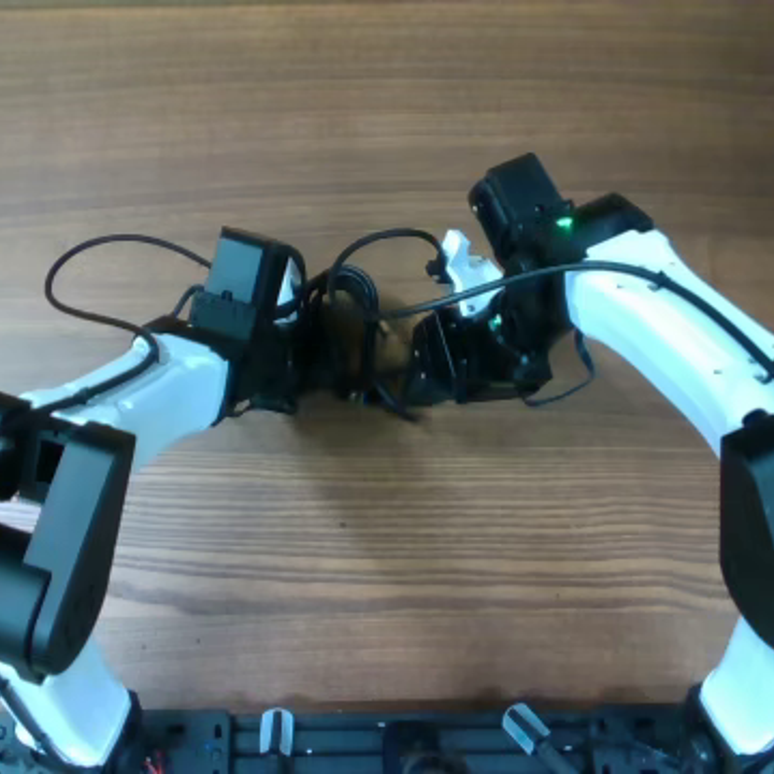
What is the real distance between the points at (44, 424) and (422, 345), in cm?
35.8
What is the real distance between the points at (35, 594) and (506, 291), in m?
0.42
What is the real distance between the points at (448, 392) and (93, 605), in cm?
35.8
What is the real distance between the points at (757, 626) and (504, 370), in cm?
30.8
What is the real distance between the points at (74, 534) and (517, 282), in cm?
33.7
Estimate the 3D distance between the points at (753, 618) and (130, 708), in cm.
42.4
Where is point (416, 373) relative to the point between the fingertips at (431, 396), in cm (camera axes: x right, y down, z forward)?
-1.5, -2.0, -3.6
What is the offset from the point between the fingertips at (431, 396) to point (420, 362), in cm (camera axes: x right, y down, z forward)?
-1.2, -2.9, -4.4
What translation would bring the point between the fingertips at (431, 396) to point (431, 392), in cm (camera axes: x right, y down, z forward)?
-0.6, -0.4, -8.3
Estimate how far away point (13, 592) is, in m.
0.47
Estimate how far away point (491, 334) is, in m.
0.75
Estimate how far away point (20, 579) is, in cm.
47.0
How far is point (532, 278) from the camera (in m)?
0.63
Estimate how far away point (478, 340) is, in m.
0.76
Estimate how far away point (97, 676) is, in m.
0.63
